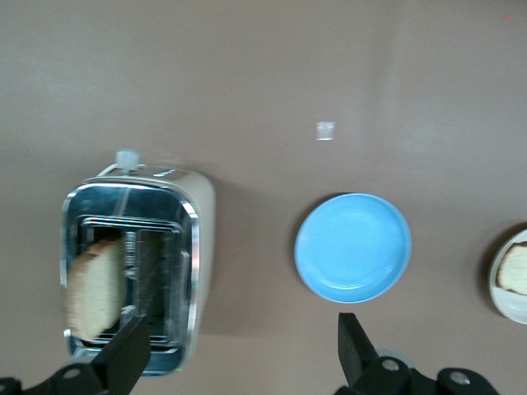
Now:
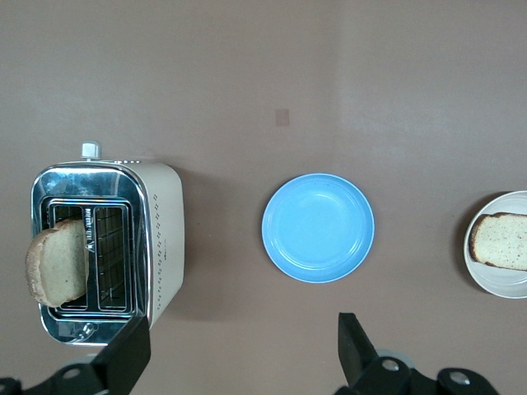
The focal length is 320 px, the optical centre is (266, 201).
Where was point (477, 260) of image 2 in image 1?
[500, 286]
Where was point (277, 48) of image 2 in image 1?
[328, 55]
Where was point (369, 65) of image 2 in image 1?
[420, 83]
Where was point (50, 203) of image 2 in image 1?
[85, 222]
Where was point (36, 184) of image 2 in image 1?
[71, 201]
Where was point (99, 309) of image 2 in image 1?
hidden
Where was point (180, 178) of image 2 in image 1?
[214, 189]
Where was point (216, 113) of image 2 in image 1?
[256, 121]
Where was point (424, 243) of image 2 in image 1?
[452, 267]
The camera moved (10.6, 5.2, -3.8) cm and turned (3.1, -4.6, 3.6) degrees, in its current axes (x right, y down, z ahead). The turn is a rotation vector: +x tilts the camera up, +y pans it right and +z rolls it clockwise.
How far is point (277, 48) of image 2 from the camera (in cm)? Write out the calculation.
Match in image 1: (328, 55)
Lens distortion: small
Without the rotation = (328, 55) rotated by (-3.1, 4.6, -3.6) degrees = (345, 69)
Shift in x = 345 - 277 = 68 px
Pixels from centre = 345 - 266 = 79 px
Depth = (focal length × move right - pixels from centre × move ahead) / shift = (320 × 10.6 - 79 × (-3.8)) / 68 = (3392 - (-300.2)) / 68 = 3692.2 / 68 = 54.3 cm
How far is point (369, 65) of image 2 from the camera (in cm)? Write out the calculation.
Match in image 1: (420, 83)
Lens distortion: small
Without the rotation = (420, 83) rotated by (-3.1, 4.6, -3.6) degrees = (442, 87)
Shift in x = 442 - 369 = 73 px
Pixels from centre = 442 - 266 = 176 px
Depth = (focal length × move right - pixels from centre × move ahead) / shift = (320 × 10.6 - 176 × (-3.8)) / 73 = (3392 - (-668.8)) / 73 = 4060.8 / 73 = 55.6 cm
